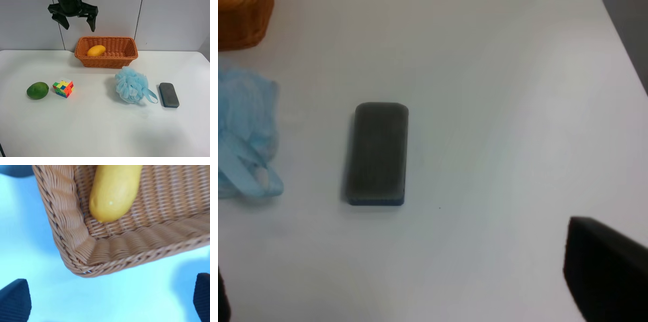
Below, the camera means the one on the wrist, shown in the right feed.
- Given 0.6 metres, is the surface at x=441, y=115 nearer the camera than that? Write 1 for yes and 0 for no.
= 1
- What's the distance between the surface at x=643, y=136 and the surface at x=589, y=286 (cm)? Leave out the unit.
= 33.7
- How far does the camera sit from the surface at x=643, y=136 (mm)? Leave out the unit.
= 366
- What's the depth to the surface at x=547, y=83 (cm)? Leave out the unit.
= 37.7
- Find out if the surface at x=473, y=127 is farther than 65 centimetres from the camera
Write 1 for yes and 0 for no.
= 0
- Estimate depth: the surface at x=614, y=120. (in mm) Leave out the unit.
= 369
